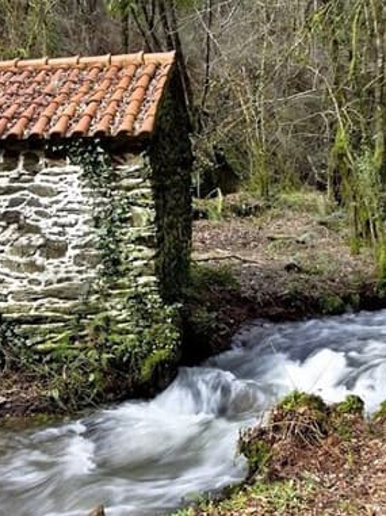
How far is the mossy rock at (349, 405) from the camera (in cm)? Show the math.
Edge pixels: (333, 405), (364, 405)
Actual size ≈ 22.4 cm
Size in the image = 364 − 333 = 31 px
Focal length ≈ 660 px
Depth = focal length × actual size ÷ size in the image = 660 × 22.4 ÷ 31 = 476.9 cm
